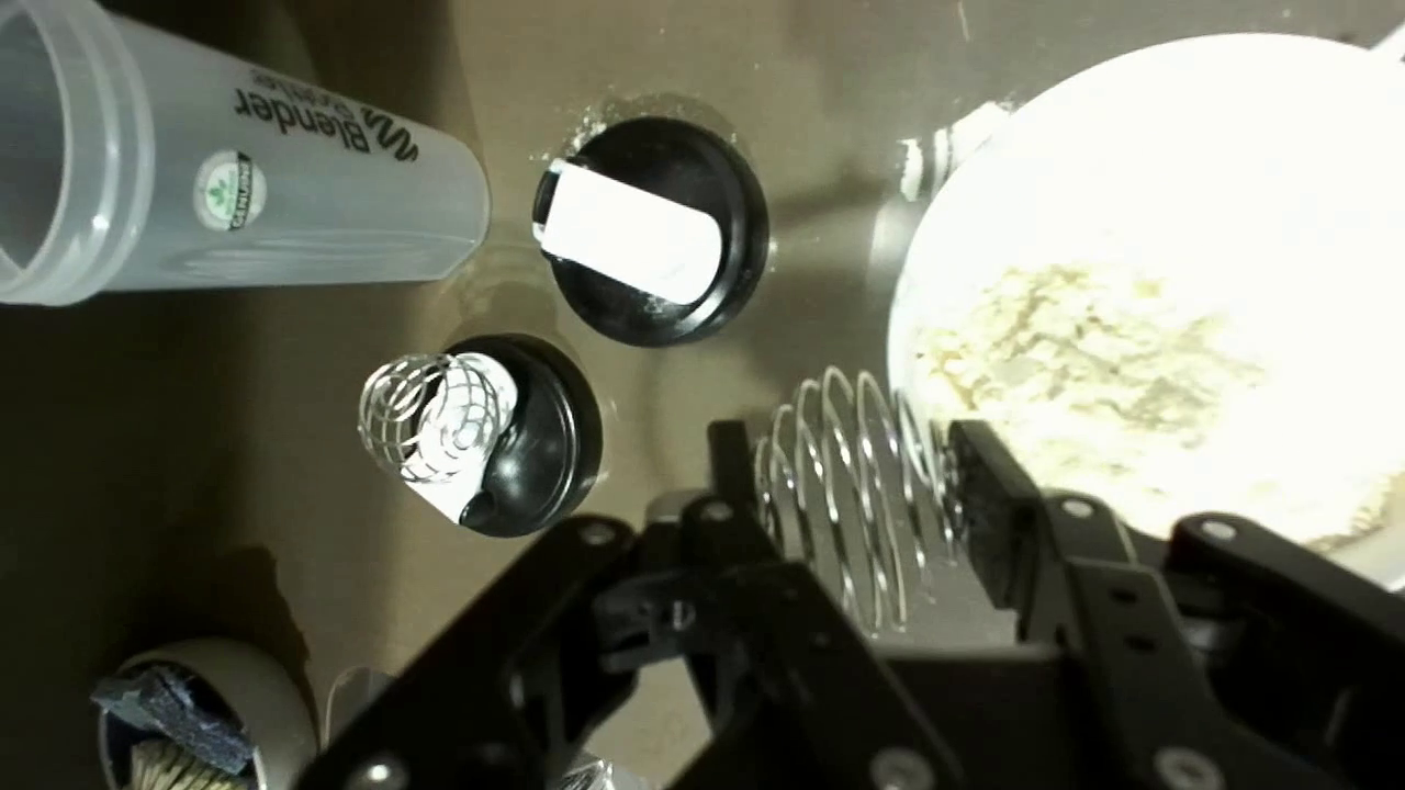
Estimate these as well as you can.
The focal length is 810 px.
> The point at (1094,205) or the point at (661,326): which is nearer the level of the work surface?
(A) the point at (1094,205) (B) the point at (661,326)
B
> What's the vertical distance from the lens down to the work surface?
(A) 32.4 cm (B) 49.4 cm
A
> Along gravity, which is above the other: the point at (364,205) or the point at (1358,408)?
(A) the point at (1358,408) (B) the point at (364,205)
B
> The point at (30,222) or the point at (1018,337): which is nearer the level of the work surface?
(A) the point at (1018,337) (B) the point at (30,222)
A
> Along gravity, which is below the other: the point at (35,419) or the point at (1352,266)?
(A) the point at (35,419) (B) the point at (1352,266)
A
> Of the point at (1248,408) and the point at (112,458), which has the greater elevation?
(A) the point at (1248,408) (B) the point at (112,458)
A
